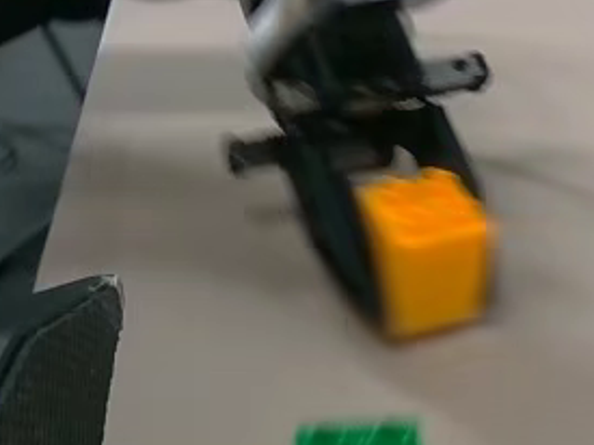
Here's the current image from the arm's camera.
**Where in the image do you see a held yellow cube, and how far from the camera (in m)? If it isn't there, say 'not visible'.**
(422, 253), 0.25 m

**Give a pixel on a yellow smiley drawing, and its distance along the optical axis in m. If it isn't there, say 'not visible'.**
not visible

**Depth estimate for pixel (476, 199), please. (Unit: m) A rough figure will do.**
Seen from the camera, pixel (476, 199) lies at a depth of 0.29 m.

